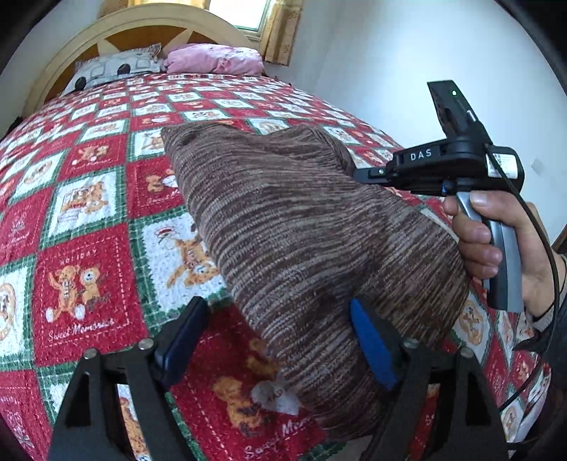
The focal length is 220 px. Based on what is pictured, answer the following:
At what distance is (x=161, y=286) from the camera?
0.12 meters

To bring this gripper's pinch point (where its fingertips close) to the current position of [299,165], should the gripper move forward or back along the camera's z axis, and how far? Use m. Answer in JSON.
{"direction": "forward", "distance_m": 0.051}

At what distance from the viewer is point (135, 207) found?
15.1 centimetres

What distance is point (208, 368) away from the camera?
93mm

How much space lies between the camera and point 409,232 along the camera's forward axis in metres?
0.16

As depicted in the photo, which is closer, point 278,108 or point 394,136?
point 278,108

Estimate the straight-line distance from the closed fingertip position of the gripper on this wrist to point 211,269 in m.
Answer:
0.05

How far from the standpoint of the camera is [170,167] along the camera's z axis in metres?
0.20

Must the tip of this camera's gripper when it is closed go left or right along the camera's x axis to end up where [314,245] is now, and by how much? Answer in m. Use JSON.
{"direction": "right", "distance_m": 0.021}

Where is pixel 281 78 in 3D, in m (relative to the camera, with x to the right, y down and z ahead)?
(0.037, -1.414, 1.487)

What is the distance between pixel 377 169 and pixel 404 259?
100mm

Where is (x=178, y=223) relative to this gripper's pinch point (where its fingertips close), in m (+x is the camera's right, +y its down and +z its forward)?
(-0.074, -0.048, 0.021)

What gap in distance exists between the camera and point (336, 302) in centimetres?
10.3

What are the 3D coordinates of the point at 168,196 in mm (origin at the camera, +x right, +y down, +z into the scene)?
(-94, -39, 169)

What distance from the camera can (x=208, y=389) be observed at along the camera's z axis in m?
0.09

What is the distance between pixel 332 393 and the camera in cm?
7.7

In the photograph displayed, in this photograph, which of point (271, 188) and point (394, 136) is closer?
point (271, 188)

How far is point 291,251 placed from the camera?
0.11 m

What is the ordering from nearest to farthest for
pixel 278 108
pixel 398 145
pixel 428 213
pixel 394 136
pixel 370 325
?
pixel 370 325
pixel 428 213
pixel 278 108
pixel 398 145
pixel 394 136

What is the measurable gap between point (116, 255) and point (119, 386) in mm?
86

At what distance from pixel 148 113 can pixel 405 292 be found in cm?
46.3

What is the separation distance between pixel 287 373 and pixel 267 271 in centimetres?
4.9

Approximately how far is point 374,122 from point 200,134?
5.776ft

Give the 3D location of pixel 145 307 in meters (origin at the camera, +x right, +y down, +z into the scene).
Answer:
(-0.076, 0.038, 0.105)

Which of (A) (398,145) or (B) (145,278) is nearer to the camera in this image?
(B) (145,278)

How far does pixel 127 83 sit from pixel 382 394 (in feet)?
3.62

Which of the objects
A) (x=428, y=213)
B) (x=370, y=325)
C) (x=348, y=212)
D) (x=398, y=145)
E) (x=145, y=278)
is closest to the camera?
(x=370, y=325)
